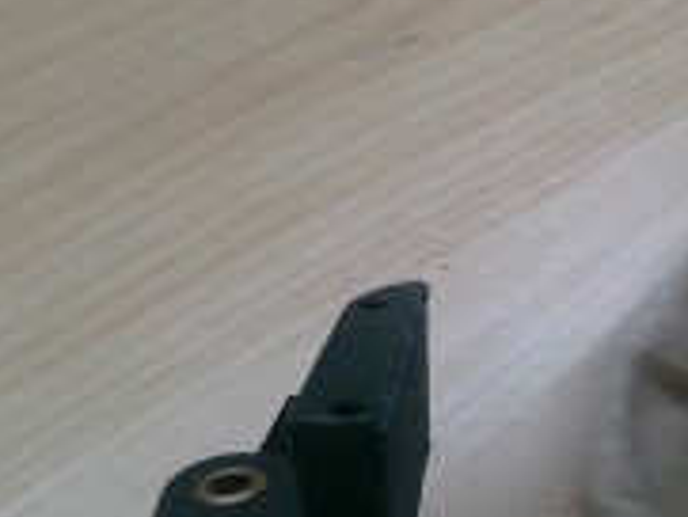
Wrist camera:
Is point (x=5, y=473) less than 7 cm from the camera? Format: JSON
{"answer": false}

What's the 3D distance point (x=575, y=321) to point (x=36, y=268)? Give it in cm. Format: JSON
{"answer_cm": 11.1}

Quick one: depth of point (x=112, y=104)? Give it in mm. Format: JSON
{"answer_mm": 211}

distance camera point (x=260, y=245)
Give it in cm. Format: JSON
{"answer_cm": 18.0}

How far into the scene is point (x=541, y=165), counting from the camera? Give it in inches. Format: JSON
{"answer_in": 7.3}

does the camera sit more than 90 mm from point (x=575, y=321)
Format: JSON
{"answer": true}

